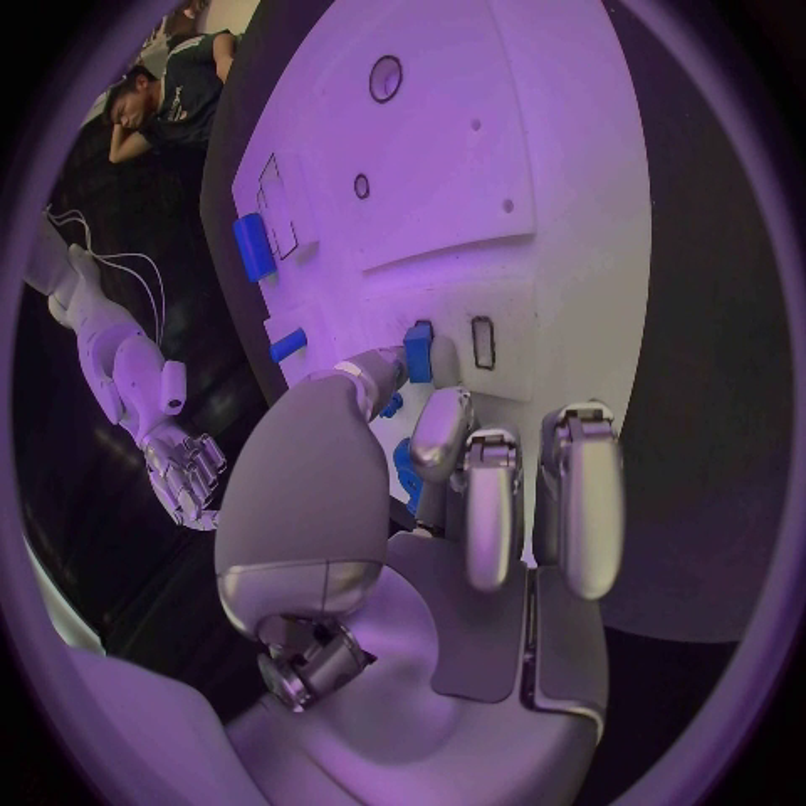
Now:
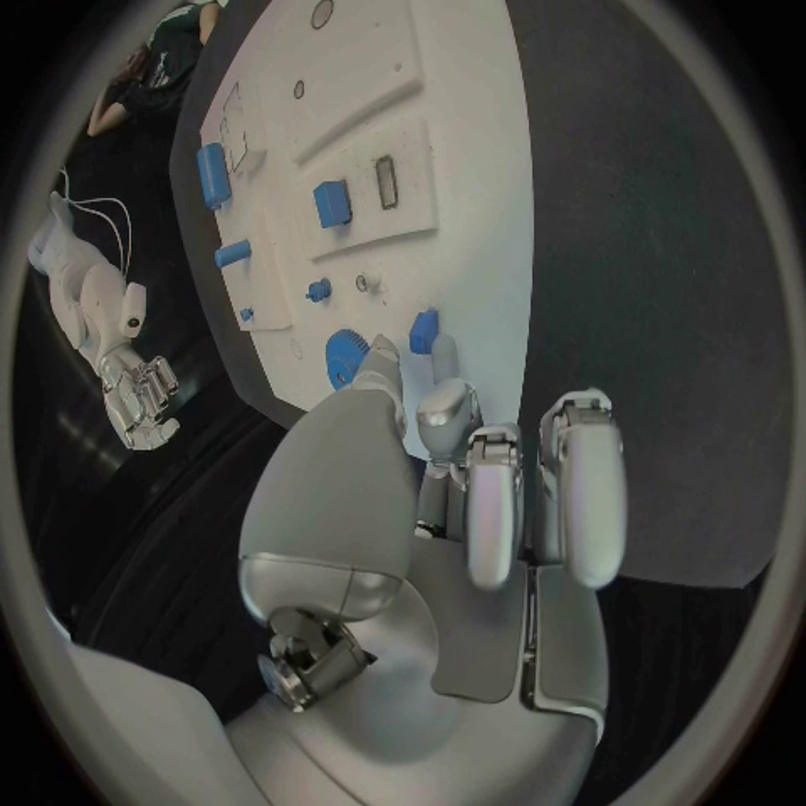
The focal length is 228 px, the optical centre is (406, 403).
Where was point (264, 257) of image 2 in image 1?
[323, 350]
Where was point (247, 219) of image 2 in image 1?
[300, 306]
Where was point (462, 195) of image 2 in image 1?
[563, 374]
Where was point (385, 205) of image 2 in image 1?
[479, 364]
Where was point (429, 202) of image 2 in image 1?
[529, 378]
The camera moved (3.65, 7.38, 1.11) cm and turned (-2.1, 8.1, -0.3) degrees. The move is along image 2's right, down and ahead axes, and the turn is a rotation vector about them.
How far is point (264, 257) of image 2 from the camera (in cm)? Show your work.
In image 1: (323, 350)
Lens distortion: too large to triangulate
Depth by eye ≈ 19.9 cm
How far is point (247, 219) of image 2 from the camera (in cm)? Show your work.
In image 1: (300, 306)
Lens distortion: too large to triangulate
Depth by eye ≈ 19.6 cm
